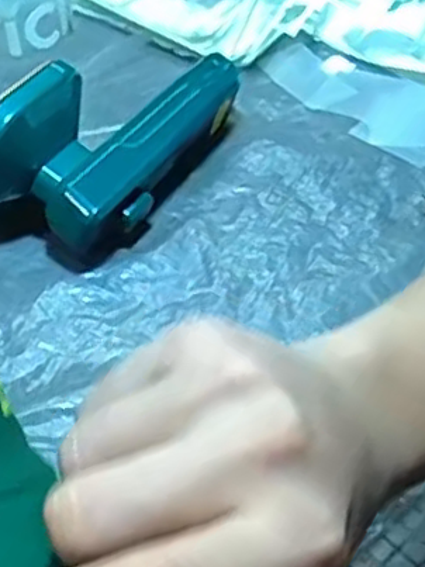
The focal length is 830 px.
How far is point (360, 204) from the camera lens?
480 mm

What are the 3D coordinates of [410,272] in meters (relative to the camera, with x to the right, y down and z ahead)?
(0.100, -0.006, 0.443)

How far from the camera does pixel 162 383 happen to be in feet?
0.69

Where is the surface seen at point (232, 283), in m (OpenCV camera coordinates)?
(0.010, 0.000, 0.438)

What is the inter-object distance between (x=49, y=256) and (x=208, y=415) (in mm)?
269

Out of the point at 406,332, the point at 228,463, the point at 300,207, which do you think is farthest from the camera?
the point at 300,207

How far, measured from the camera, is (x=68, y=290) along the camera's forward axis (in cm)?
43.0

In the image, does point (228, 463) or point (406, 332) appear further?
point (406, 332)

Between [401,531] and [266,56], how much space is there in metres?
0.34

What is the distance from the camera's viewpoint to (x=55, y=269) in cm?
44.1

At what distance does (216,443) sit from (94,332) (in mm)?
230

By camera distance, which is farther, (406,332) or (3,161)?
(3,161)

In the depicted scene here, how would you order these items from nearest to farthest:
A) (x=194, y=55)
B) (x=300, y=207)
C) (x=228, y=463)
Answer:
1. (x=228, y=463)
2. (x=300, y=207)
3. (x=194, y=55)

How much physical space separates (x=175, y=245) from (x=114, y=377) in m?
0.24

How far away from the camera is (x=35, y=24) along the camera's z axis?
1.876ft

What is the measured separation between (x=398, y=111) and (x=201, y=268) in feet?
0.58

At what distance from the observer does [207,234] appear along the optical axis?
1.511 ft

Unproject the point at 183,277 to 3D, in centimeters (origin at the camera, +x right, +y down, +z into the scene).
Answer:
(-1.6, -0.3, 43.8)

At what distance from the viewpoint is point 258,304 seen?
16.98 inches

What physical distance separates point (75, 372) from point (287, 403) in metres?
0.21

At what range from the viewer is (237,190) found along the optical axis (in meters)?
0.49

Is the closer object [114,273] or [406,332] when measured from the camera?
[406,332]

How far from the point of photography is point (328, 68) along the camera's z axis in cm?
56.8
